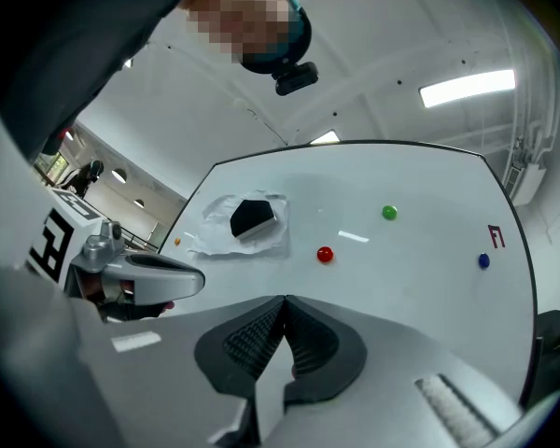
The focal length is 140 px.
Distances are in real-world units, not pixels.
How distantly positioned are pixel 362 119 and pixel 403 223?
2.485 m

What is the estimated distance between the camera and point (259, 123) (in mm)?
1804

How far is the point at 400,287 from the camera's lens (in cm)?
17.5

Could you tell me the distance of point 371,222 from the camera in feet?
0.826

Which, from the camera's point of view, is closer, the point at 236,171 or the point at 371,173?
the point at 371,173

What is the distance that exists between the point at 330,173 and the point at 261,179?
0.224m

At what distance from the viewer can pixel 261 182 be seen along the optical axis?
451 millimetres

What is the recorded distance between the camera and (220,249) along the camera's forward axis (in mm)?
345

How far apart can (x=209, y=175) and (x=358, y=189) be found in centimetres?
68.9

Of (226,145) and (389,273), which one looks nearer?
(389,273)

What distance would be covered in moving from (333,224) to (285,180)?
8.25 inches

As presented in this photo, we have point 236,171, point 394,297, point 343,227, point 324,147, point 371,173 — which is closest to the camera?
point 394,297

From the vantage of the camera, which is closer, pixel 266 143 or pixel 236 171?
pixel 236 171

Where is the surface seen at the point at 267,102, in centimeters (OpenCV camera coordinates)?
(-22.9, -206.9, 196.0)

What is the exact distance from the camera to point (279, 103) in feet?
6.337

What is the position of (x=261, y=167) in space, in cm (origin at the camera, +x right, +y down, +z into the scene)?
(-6.9, -21.2, 50.6)

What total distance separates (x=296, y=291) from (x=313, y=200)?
8.33 inches

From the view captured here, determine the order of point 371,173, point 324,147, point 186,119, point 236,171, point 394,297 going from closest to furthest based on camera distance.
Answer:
point 394,297, point 371,173, point 324,147, point 236,171, point 186,119

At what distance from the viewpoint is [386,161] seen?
31.6 cm

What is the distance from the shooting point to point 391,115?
4.789 feet

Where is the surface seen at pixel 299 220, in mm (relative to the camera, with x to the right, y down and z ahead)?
(44, -8, 319)

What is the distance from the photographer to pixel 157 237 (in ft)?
10.580

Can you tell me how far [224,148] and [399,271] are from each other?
9.039 feet
